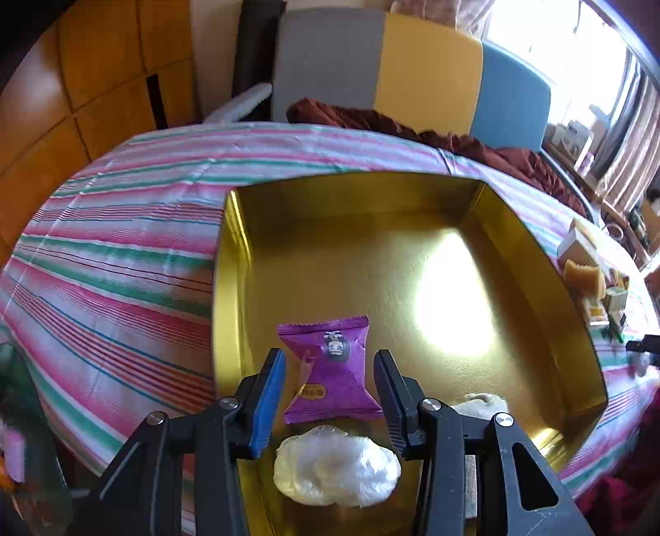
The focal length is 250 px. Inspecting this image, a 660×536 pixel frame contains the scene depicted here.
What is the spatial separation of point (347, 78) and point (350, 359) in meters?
0.919

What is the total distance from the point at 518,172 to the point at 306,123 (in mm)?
455

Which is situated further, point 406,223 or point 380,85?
point 380,85

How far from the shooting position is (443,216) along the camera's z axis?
0.259 meters

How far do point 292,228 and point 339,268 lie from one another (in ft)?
0.206

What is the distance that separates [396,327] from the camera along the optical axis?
7.27 inches

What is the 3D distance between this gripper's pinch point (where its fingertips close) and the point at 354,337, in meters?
0.020

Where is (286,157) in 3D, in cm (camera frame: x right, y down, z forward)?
(-5.7, -18.1, 31.4)

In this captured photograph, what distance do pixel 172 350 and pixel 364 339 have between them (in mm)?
142

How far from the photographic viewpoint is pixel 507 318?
192 mm

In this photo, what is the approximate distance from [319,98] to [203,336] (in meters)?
0.894

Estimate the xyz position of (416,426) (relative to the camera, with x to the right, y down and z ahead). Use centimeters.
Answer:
(2.9, 4.5, 7.1)

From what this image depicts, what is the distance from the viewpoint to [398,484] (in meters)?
0.122

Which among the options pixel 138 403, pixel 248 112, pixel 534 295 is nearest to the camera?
pixel 138 403

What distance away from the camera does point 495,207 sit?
8.77 inches

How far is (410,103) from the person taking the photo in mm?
679

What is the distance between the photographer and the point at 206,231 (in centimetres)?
23.3

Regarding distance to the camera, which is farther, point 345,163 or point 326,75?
point 326,75

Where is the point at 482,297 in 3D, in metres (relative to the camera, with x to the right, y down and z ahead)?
(0.142, 0.009, 0.203)

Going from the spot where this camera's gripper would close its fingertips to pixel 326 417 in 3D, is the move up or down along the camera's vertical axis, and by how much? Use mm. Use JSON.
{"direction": "down", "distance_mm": 36}

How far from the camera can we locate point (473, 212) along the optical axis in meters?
0.255

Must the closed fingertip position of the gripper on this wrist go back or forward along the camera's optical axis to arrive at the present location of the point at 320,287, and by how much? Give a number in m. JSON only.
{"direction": "forward", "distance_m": 0.069}

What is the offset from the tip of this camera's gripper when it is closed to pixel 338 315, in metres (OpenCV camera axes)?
(0.008, -0.015, 0.057)

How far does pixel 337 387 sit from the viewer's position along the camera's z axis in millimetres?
126

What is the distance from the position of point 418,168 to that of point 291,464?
1.224 ft

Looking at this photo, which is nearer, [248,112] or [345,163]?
[345,163]

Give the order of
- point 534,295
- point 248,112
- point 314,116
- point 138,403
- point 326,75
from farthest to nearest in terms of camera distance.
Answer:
point 326,75 → point 248,112 → point 314,116 → point 534,295 → point 138,403
